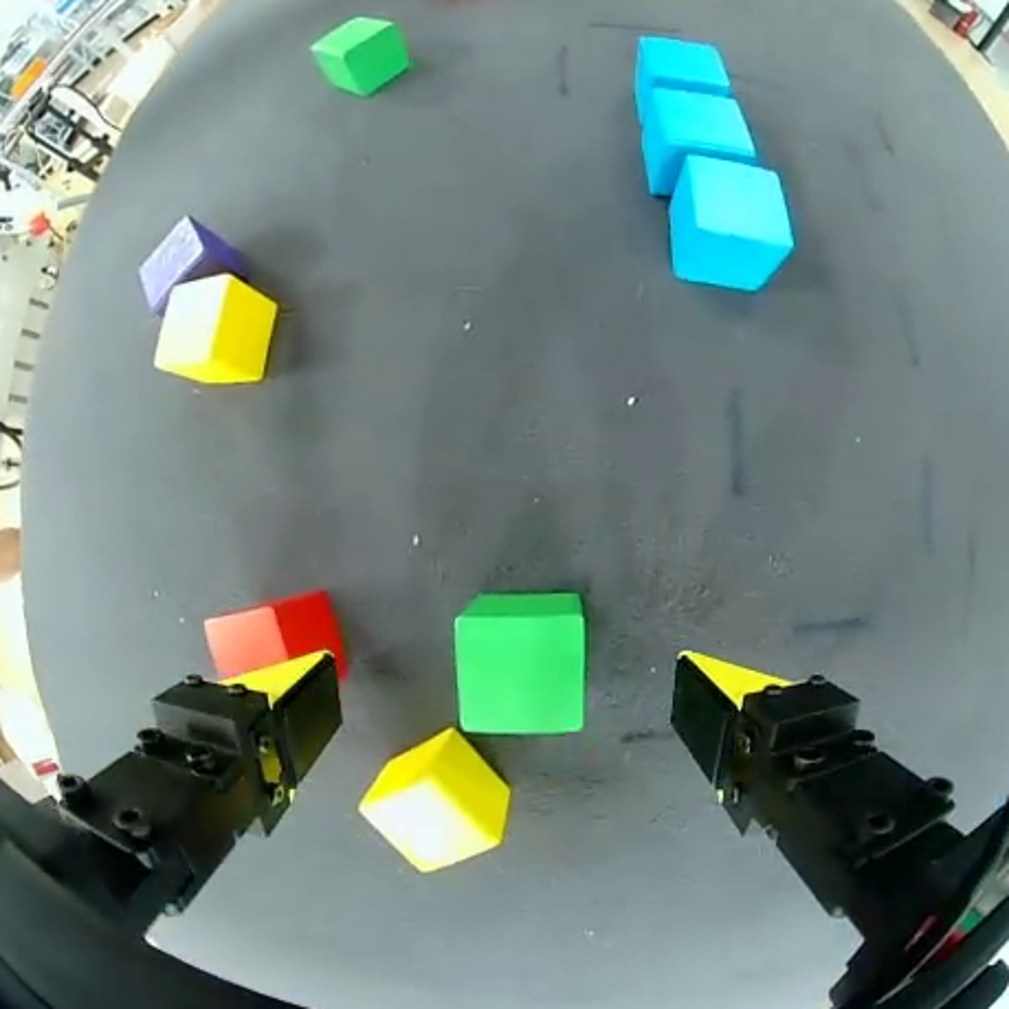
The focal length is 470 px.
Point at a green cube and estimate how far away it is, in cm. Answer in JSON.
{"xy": [522, 660], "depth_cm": 10.1}
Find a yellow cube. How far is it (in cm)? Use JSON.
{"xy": [434, 799], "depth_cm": 10.2}
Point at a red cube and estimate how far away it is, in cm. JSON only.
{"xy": [280, 638], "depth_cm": 10.8}
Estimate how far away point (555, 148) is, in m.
0.13
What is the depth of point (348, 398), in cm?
13.9
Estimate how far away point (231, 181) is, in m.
0.15
